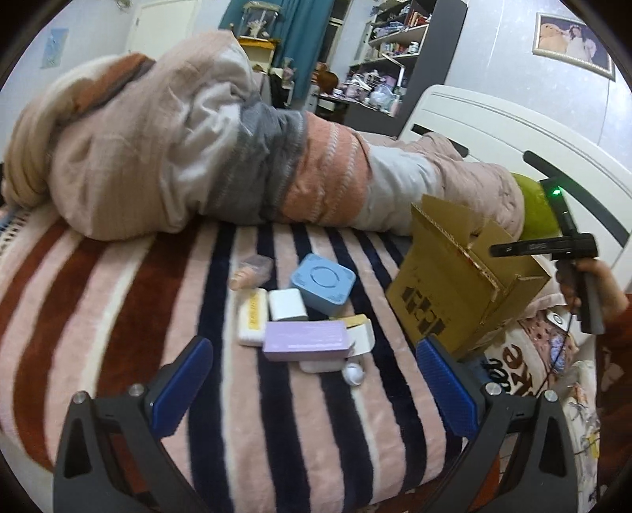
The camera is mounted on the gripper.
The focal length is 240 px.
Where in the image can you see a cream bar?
(x=252, y=317)
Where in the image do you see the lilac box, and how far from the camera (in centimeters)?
(x=306, y=340), 24.0 centimetres
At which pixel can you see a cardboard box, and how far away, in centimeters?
(x=460, y=290), 23.6 centimetres
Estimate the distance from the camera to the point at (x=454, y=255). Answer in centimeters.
22.6 centimetres
